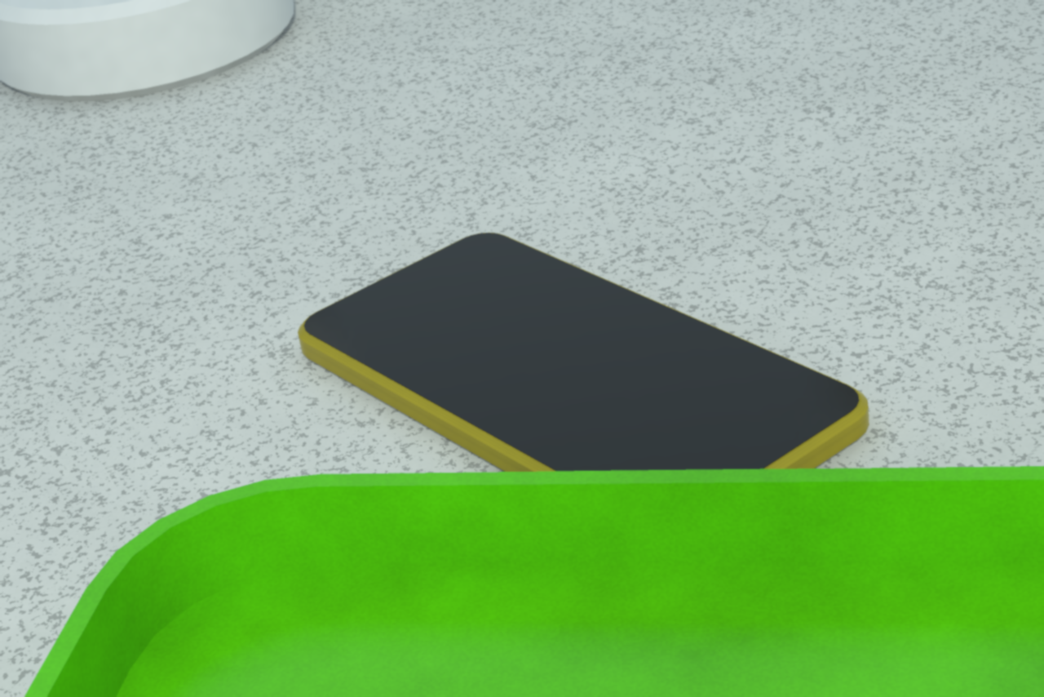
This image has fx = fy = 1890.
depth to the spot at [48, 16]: 661 mm
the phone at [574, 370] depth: 461 mm
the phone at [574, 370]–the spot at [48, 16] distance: 294 mm
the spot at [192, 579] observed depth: 406 mm
